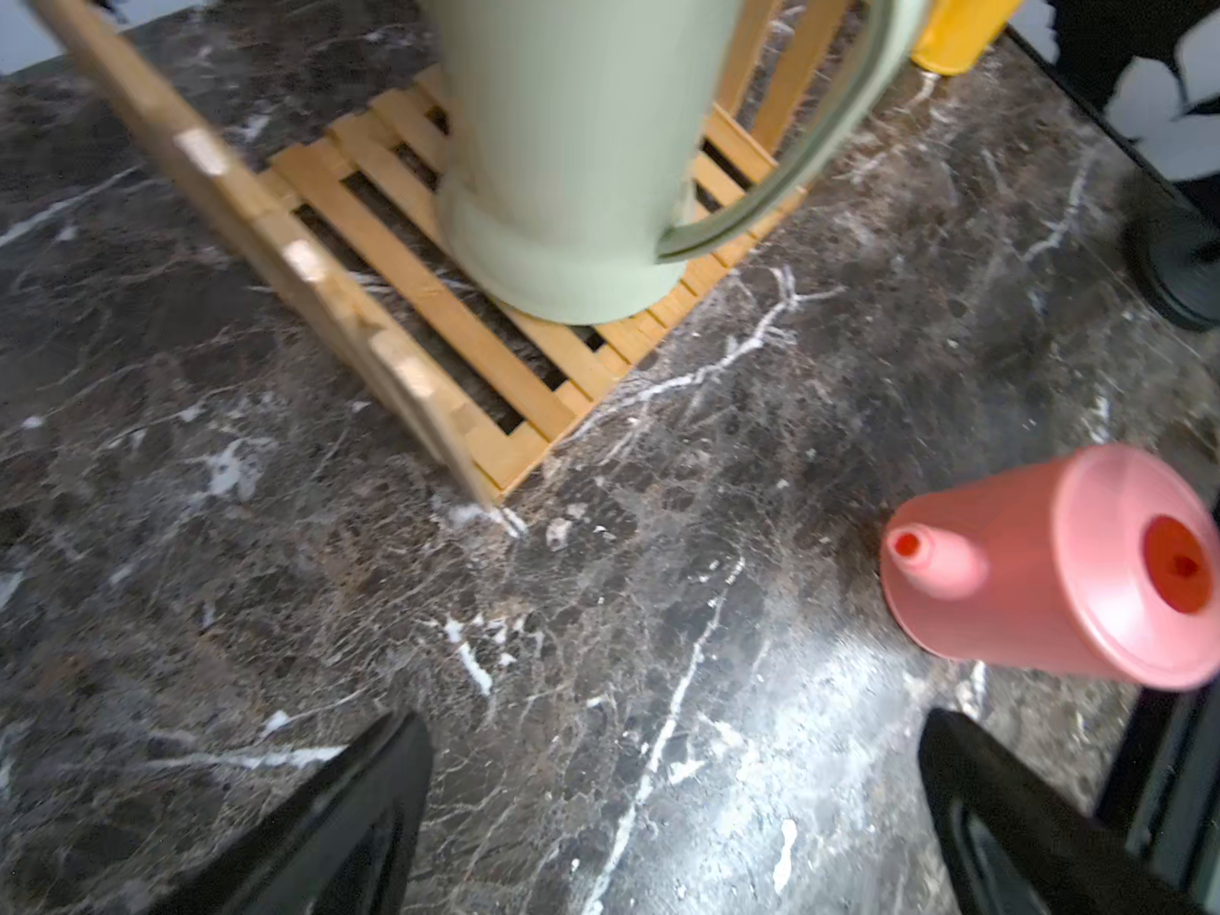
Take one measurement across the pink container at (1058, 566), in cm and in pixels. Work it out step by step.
Real span ≈ 9.2 cm
Edge pixels: (1047, 670), (1078, 452)
Span in the image = √((1078 - 1047)² + (670 - 452)²) = 220 px
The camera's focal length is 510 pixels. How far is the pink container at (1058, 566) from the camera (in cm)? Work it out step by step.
Depth = focal length × real span / span in the image = 510 × 9.2 / 220 = 21.3 cm
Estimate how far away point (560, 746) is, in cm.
25.1
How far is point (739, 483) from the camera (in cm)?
31.0
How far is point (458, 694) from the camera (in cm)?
24.8
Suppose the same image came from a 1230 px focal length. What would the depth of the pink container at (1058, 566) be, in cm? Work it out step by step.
Depth = focal length × real span / span in the image = 1230 × 9.2 / 220 = 51.4 cm
